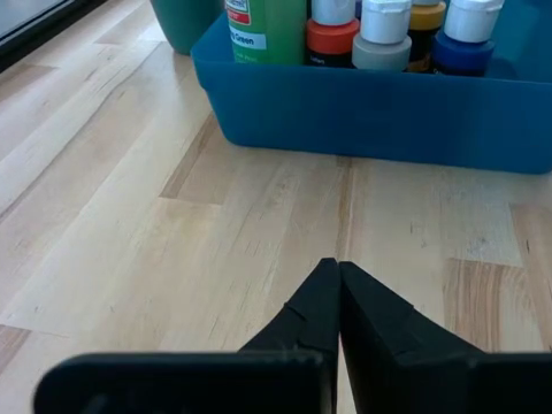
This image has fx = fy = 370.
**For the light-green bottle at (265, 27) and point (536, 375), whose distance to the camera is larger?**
The light-green bottle at (265, 27).

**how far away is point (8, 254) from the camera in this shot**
8.9 inches.

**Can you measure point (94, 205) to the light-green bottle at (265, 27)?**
6.1 inches.

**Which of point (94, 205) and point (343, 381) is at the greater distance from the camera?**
Point (94, 205).

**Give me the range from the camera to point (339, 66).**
9.2 inches.

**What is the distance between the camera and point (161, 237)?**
8.9 inches.

